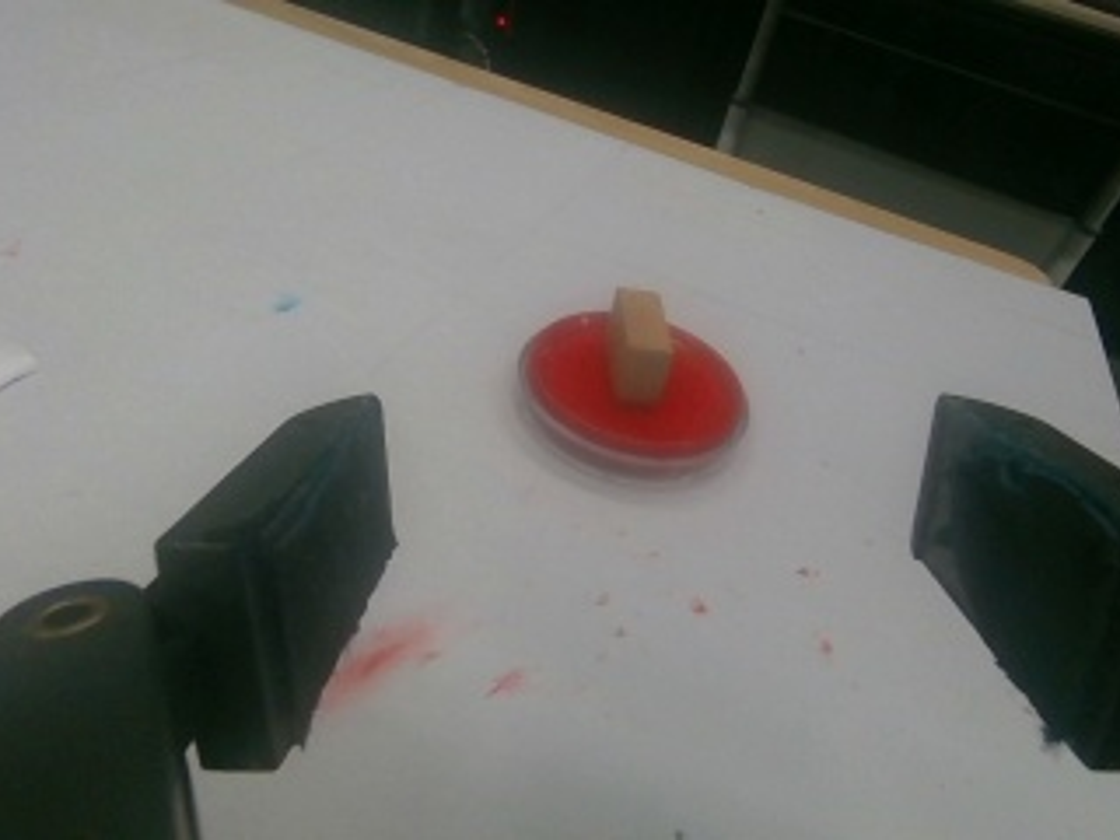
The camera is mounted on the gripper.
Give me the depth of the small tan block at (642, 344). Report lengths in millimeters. 233 millimeters
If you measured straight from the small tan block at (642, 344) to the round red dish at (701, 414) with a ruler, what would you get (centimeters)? 3.5 centimeters
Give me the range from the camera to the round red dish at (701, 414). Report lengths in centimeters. 25.1 centimeters
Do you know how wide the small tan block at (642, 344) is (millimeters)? 20 millimeters
